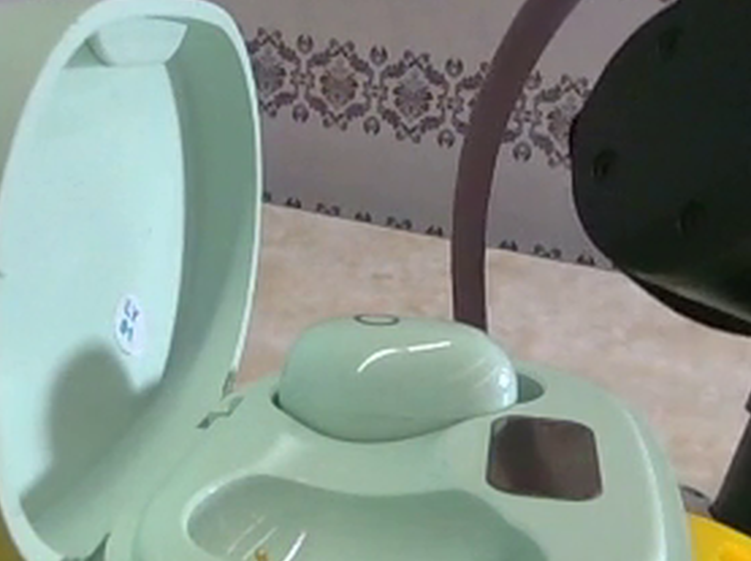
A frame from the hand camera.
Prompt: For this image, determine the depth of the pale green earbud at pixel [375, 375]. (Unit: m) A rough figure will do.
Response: 0.09 metres

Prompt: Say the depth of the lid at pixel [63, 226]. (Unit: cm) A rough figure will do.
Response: 8 centimetres

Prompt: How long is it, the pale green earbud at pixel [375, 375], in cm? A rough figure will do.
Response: 2 centimetres

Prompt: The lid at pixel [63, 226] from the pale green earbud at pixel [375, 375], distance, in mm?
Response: 28 millimetres

